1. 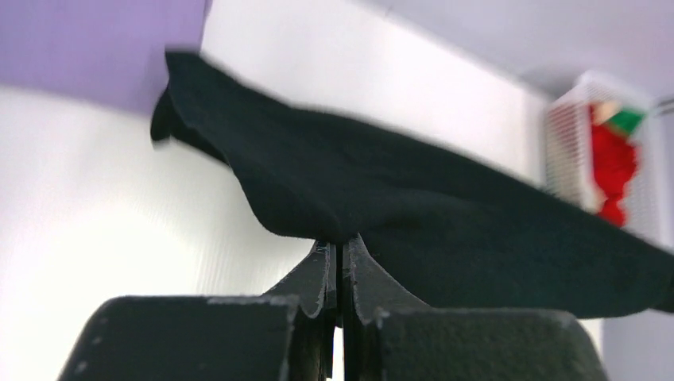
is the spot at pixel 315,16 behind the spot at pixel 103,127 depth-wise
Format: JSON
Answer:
{"value": true}
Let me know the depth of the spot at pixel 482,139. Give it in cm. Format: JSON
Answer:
{"value_cm": 64.7}
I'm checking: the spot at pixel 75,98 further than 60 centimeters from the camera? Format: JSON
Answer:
{"value": false}
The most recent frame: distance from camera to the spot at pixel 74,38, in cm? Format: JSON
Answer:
{"value_cm": 36.3}
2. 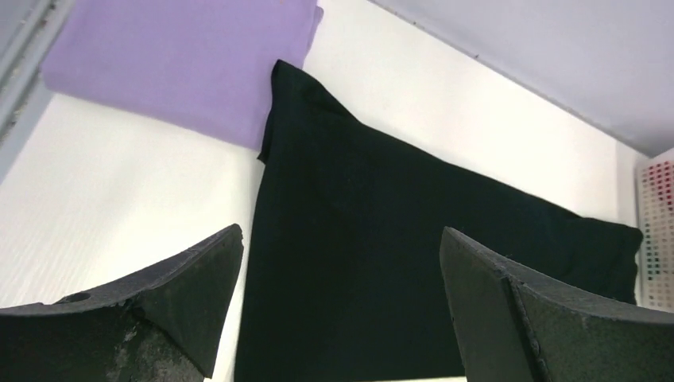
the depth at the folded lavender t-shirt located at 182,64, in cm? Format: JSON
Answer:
{"value_cm": 37.7}
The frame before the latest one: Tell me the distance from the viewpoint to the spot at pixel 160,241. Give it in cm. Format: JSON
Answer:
{"value_cm": 39.2}
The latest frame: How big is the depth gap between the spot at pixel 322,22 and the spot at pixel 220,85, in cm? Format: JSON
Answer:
{"value_cm": 8.9}
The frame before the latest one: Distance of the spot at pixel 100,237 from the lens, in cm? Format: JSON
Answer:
{"value_cm": 36.7}
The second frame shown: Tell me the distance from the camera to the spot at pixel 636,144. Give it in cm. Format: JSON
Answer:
{"value_cm": 66.1}
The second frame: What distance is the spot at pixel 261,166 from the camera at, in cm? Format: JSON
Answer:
{"value_cm": 40.9}
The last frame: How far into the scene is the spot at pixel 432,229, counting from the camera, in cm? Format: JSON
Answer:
{"value_cm": 46.9}
